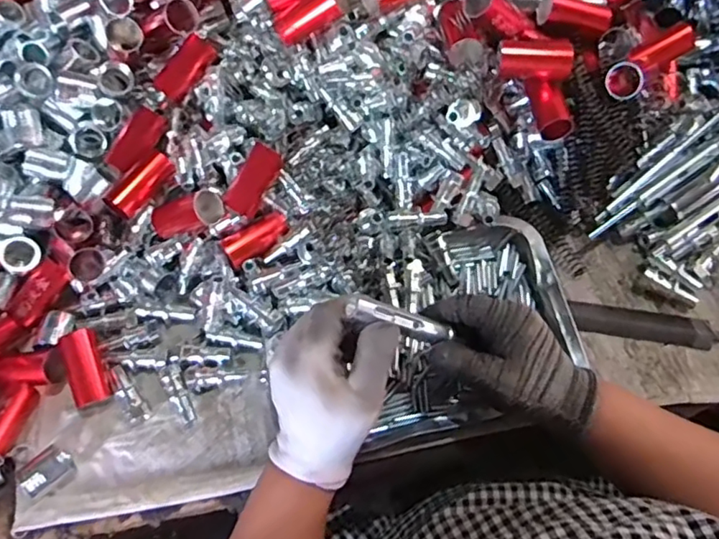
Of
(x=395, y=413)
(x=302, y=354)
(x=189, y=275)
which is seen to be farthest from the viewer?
(x=189, y=275)

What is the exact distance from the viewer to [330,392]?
38.1 cm

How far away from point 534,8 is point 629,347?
12.99 inches

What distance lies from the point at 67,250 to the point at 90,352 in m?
0.091

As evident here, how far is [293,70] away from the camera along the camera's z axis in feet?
1.702

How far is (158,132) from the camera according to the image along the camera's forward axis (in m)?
0.554

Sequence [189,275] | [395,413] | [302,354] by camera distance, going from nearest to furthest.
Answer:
[302,354], [395,413], [189,275]

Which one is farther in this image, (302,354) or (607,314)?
(607,314)

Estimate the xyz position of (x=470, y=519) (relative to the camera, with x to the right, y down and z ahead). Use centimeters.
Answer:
(7.6, 17.0, 38.9)

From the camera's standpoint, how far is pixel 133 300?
52.8 centimetres

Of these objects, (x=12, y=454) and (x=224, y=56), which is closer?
(x=12, y=454)

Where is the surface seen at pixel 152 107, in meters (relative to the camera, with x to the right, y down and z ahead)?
(-0.195, -0.153, 0.545)

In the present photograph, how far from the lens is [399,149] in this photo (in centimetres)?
50.6

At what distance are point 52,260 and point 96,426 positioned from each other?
150 millimetres

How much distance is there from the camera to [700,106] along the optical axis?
576 millimetres

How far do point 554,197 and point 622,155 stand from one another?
7.0 centimetres

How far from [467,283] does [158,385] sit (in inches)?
11.45

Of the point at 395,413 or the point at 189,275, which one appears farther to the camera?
the point at 189,275

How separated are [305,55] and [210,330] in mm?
259

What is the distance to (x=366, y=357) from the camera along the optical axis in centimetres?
38.0

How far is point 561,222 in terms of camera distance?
0.541 metres

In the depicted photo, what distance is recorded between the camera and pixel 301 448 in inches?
15.52

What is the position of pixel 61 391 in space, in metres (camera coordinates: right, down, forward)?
(-0.260, 0.107, 0.510)
